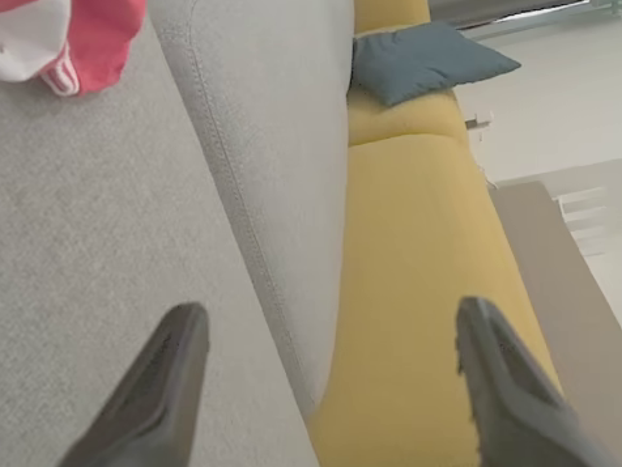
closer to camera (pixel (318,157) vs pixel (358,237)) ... pixel (318,157)
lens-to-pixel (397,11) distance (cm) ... 281.2
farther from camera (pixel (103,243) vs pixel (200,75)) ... pixel (200,75)
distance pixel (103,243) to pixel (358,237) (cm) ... 104.8
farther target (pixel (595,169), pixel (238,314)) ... pixel (595,169)
